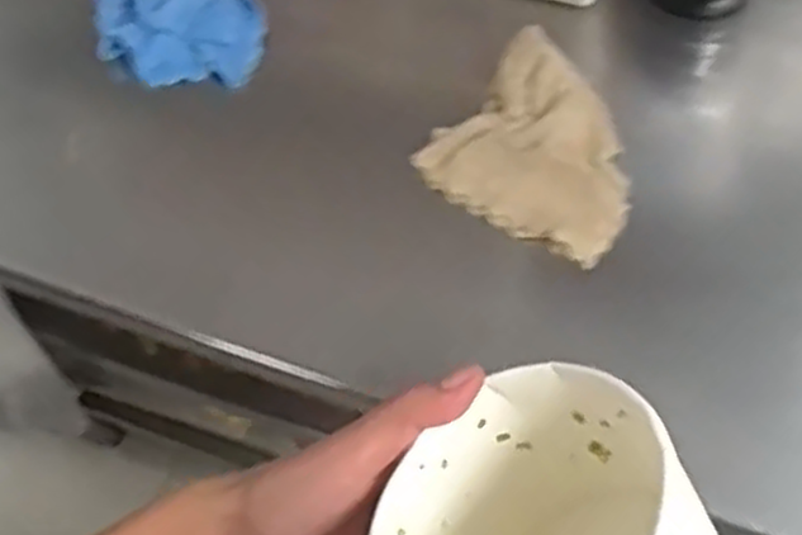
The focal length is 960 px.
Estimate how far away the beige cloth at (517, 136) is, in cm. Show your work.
Edge pixels: (435, 128), (594, 266)
Real size ≈ 12.2 cm
Size in pixels = √((594 − 435)² + (266 − 128)²) = 211 px
Depth = focal length × real size / size in pixels = 960 × 12.2 / 211 = 55.5 cm
